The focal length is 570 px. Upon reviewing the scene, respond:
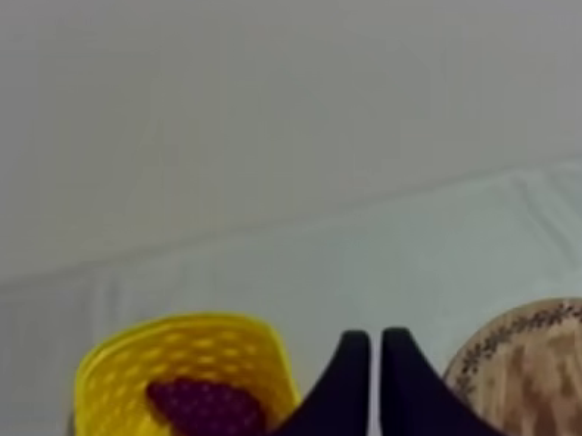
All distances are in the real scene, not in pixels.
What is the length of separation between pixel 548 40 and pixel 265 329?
19.51 inches

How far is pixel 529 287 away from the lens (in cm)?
62.1

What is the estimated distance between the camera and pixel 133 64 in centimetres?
55.9

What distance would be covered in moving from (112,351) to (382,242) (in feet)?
1.191

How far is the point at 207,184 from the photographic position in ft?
2.217

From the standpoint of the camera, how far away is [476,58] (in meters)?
0.644

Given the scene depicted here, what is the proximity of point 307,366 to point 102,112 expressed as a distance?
0.346 m

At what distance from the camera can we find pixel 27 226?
0.647m

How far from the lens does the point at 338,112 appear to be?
2.147 ft

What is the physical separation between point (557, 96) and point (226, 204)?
0.466 metres

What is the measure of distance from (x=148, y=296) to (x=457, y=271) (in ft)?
1.234

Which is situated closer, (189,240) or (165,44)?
(165,44)

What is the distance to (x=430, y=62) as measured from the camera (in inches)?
25.07

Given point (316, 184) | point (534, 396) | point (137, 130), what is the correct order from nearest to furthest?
point (534, 396), point (137, 130), point (316, 184)

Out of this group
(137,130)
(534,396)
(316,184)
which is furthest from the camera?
(316,184)

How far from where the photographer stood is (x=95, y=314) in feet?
2.204

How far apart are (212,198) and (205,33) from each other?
0.686 ft

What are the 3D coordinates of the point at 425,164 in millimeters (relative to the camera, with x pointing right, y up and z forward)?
(175, 71, 731)

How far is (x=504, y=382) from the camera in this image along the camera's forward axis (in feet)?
1.735

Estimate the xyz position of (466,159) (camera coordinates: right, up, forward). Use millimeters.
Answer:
(235, 79, 741)

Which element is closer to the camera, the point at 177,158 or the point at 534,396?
the point at 534,396

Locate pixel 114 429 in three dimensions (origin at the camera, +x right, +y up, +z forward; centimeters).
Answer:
(-16.2, -18.7, 46.8)

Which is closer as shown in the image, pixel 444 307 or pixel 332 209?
pixel 444 307
